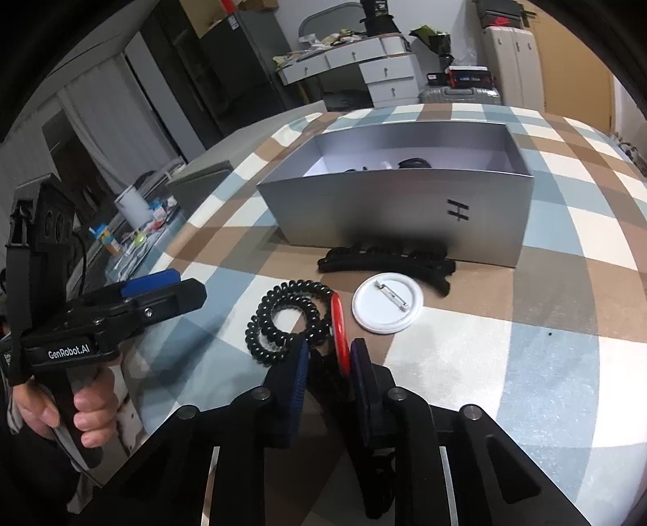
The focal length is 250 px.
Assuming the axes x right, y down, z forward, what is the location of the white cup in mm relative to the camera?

(-943, -371, 849)

